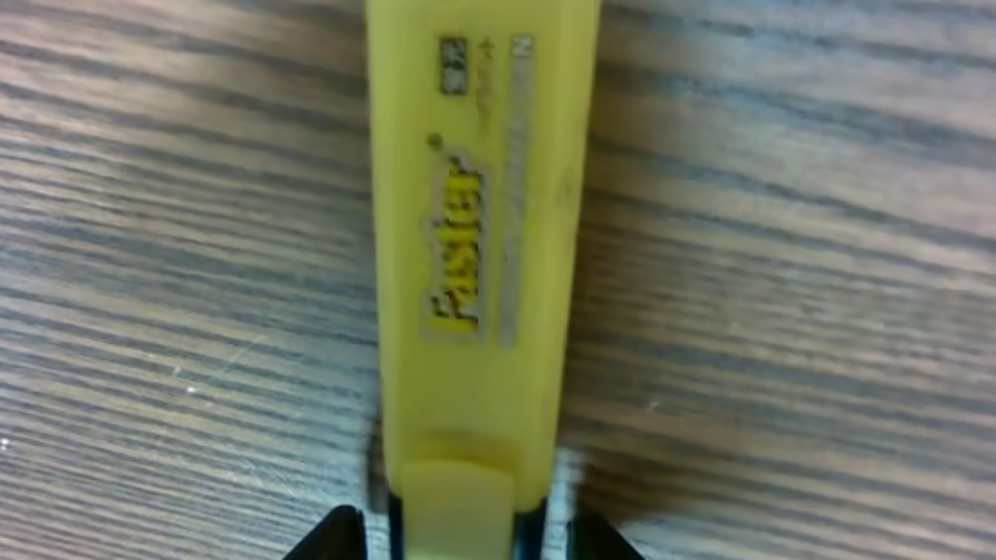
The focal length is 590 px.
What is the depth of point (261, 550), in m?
0.11
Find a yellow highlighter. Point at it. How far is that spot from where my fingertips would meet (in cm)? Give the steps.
Where the fingertips would meet: at (471, 539), depth ≈ 9.5 cm
Yellow highlighter: at (480, 62), depth ≈ 6.3 cm
Ahead = object depth - fingertip depth = 6.3 - 9.5 = -3.2 cm
Right of the fingertips ≈ 0.1 cm
Down from the fingertips ≈ -6.3 cm
Distance = √(ahead² + right² + down²) = √((-3.2)² + 0.1² + (-6.3)²) = 7.1 cm
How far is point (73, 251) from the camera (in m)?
0.10
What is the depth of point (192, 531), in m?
0.11
